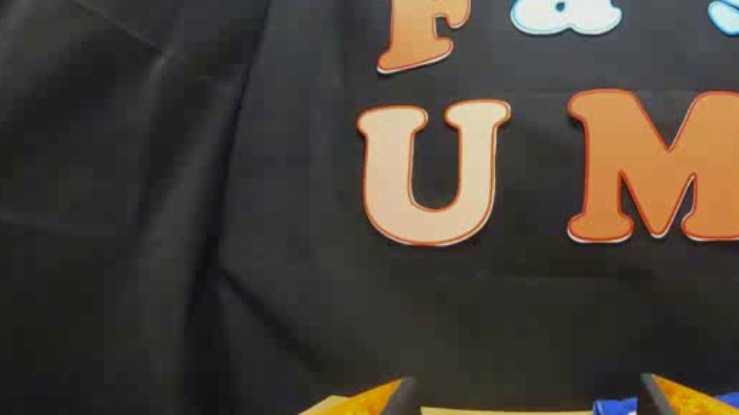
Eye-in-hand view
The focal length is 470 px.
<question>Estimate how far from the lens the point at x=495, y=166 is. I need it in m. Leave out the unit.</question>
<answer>0.812</answer>
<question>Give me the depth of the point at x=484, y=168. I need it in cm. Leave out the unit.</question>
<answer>82.0</answer>
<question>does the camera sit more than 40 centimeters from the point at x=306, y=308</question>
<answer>yes</answer>
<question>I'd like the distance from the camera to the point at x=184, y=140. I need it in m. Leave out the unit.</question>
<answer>0.901</answer>
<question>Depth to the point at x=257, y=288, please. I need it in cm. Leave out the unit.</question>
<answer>96.1</answer>
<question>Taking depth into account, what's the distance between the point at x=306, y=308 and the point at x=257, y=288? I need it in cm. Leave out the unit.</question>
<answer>11.9</answer>
